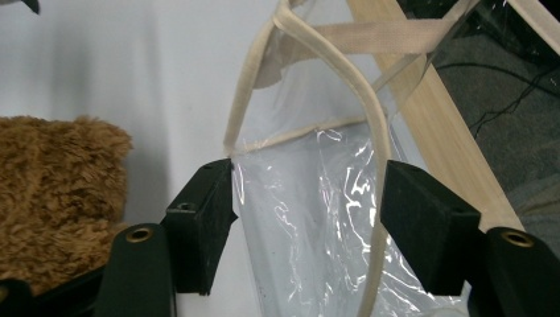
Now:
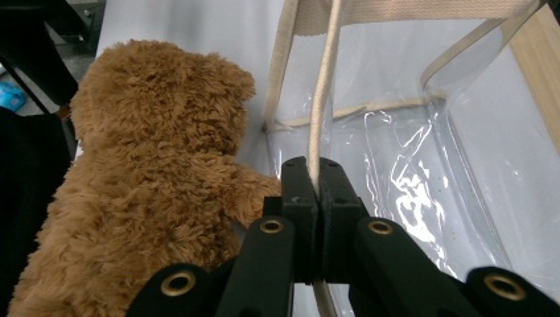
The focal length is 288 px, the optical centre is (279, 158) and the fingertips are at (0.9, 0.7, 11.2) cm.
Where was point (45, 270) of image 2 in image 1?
out of view
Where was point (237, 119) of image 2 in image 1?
[110, 180]
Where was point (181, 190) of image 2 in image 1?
[41, 273]
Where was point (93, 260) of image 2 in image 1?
out of view
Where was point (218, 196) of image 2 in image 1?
[89, 265]
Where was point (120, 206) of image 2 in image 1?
out of view
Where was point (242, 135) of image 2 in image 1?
[121, 193]
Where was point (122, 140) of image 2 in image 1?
out of view
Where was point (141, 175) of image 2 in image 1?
out of view
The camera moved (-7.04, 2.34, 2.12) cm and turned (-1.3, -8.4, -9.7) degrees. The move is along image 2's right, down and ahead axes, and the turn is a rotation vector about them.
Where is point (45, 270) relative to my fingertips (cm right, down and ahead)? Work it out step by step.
Match in image 1: out of view, so can't triangulate
Depth ≈ 15.4 cm
Right of the camera ≈ -12.7 cm
Down from the camera ≈ 6.0 cm
From the fingertips = (right, down, depth) - fingertips = (-12.7, 6.0, 15.4) - (0.9, 0.7, 11.2) = (-13.6, 5.3, 4.2) cm
If I closed now, would that point be between the fingertips? no
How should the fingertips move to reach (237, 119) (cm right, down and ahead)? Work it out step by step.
Match in image 1: (110, 180)
Lens distortion: small
Without the rotation = (110, 180) rotated by (1.3, 8.4, 9.7) degrees = (162, 149)
Parallax in x = 162 - 237 = -75 px
Pixels from centre = 162 - 279 = -117 px
Depth = (focal length × move right - pixels from centre × move ahead) / parallax = (288 × (-7.04) - (-117) × 2.12) / (-75) = (-2027.52 - (-248.04)) / (-75) = -1779.48 / (-75) = 23.7 cm
Right of the camera = (x - centre x) × depth / focal length = (237 - 279) × 23.7 / 288 = -3.5 cm
Down from the camera = (y - centre y) × depth / focal length = (119 - 158) × 23.7 / 288 = -3.2 cm
From the fingertips = (right, down, depth) - fingertips = (-3.5, -3.2, 23.7) - (0.9, 0.7, 11.2) = (-4.4, -3.9, 12.5) cm
If I closed now, would that point be between the fingertips? no
